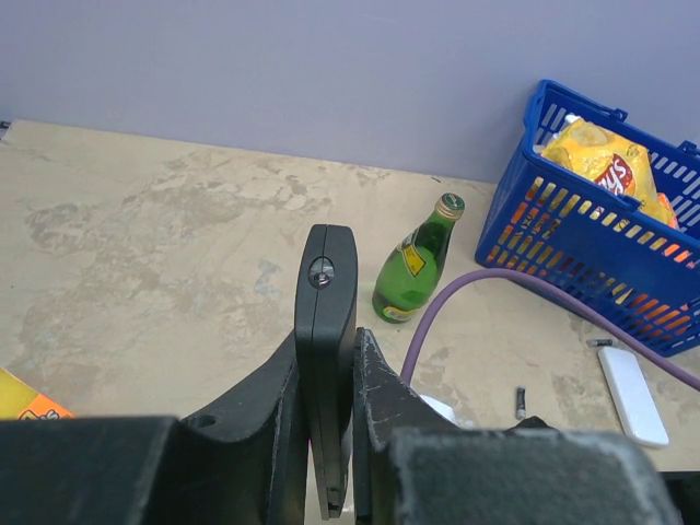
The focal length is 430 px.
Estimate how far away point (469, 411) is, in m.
0.491
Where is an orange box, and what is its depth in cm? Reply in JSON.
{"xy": [20, 401], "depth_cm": 33.0}
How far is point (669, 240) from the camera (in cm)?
49.7
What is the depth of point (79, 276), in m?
0.465
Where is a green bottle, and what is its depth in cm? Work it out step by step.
Location: (411, 270)
Opposite edges: (399, 245), (442, 271)
Apparent size = sqrt((442 - 399)^2 + (271 - 245)^2) = 50 px
True size ≈ 5.6 cm
Depth = focal length * true size / apparent size = 430 * 5.6 / 50 = 48.2 cm
